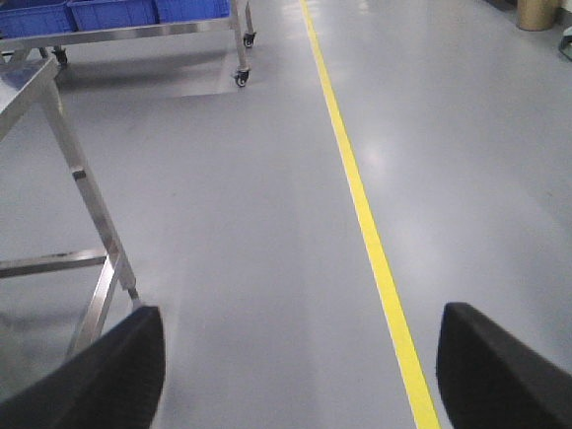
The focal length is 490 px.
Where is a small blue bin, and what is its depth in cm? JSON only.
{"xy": [130, 17], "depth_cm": 275.9}
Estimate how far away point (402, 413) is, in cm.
117.4
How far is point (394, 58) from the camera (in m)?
3.11
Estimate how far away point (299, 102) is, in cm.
269.2
